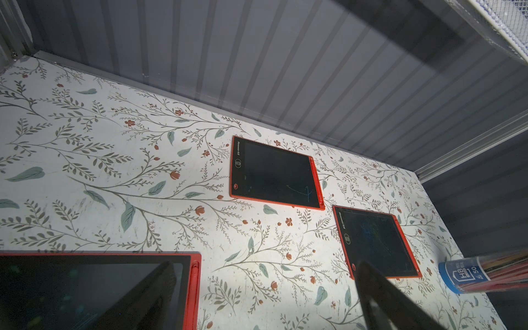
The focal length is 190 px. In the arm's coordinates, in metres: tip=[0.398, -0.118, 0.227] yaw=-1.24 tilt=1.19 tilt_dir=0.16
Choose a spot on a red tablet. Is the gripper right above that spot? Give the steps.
Red tablet: at (274, 174)
Where the gripper would land: (201, 304)
Offset right in the picture ≈ 0.111 m
Offset up in the picture ≈ 0.224 m
Picture right, in the arm's axes = (cos(yaw), sin(yaw)) = (cos(-1.24), sin(-1.24)) = (0.325, -0.946)
Picture up, in the arm's axes = (-sin(yaw), cos(yaw)) = (0.946, 0.325)
Move = offset right × picture right + offset up × picture up = 0.111 × (0.325, -0.946) + 0.224 × (0.946, 0.325) = (0.248, -0.032) m
Goal = tip + move = (0.398, -0.118) + (0.248, -0.032) = (0.646, -0.150) m
Length of the move = √(0.248² + (-0.032)²) = 0.250 m
Lined up (within 0.02 m)? 0.250 ≥ 0.02, so no
